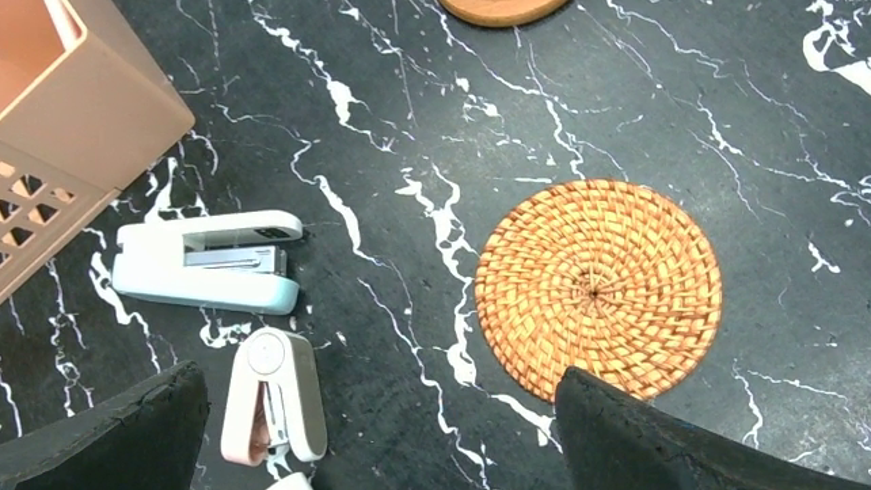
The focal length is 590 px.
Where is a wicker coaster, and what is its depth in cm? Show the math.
Pixel: (596, 281)
Endpoints: (475, 291), (721, 287)
Span in pixels = √((721 - 475)² + (291 - 287)²) = 246 px
Real span ≈ 10.6 cm
Depth = focal length · real span / span in pixels = 590 · 10.6 / 246 = 25.4 cm
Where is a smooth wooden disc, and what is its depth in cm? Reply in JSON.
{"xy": [493, 7], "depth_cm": 30.2}
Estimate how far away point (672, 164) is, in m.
0.270
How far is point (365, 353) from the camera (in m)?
0.296
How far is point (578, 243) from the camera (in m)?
0.270
